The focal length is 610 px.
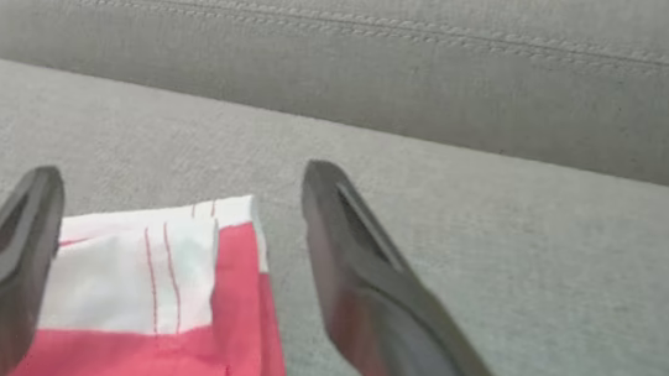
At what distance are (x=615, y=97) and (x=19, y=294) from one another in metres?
0.35

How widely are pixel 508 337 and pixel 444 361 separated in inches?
3.91

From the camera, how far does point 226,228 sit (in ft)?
0.53

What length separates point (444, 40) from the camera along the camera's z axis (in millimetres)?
365

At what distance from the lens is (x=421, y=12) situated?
0.37m

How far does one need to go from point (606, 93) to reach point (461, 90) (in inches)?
2.79

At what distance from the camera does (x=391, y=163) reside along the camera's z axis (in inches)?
8.89

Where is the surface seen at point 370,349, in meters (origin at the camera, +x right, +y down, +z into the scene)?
(0.004, 0.021, 0.085)

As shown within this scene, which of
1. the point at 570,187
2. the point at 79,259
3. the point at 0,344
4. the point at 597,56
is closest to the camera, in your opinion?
the point at 0,344

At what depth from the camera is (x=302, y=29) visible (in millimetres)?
373

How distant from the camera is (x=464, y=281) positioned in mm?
184

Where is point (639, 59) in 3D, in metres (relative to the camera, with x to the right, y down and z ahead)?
(0.155, -0.068, 0.360)

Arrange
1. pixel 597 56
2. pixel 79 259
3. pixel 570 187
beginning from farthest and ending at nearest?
pixel 597 56, pixel 570 187, pixel 79 259

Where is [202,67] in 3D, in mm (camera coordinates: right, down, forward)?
(-84, -78, 383)

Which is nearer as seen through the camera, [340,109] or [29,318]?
[29,318]

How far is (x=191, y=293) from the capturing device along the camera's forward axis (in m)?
0.14

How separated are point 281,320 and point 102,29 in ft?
0.98

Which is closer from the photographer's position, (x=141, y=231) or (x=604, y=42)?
(x=141, y=231)

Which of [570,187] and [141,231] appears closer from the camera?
[141,231]

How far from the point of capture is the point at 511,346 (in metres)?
0.17

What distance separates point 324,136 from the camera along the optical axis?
234 mm

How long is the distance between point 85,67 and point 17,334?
358 millimetres

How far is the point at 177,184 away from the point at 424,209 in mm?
80
